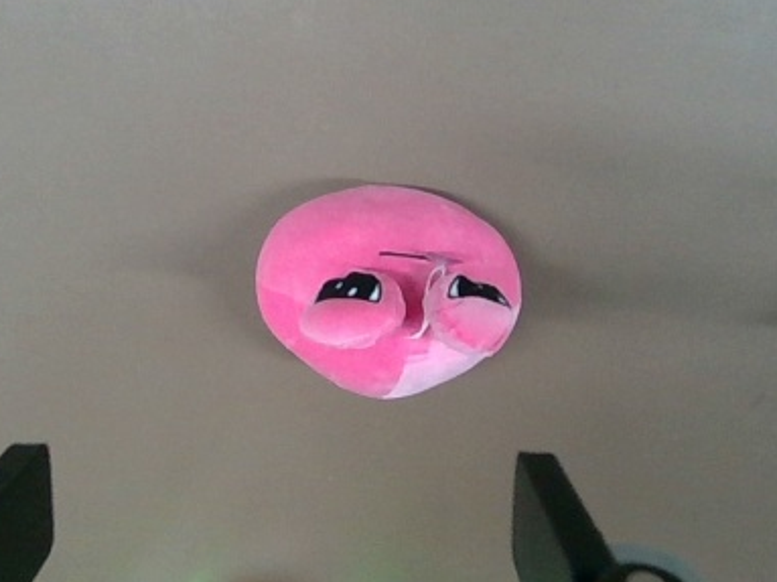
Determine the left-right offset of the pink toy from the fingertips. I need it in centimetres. 4.3 centimeters to the right
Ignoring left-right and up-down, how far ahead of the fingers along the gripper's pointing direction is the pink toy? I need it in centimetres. 30.0 centimeters
